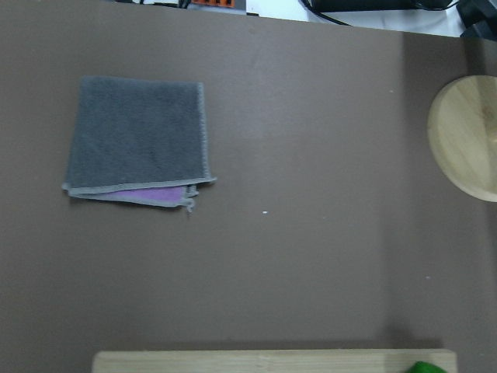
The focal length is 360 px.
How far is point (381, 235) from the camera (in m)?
0.374
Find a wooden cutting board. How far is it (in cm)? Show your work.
Location: (268, 360)
Opposite edges: (94, 361), (456, 361)
Apparent size = 456 - 94 = 362 px
True size ≈ 32.8 cm
Depth = focal length * true size / apparent size = 360 * 32.8 / 362 = 32.6 cm
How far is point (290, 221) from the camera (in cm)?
36.4
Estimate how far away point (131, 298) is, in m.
0.327
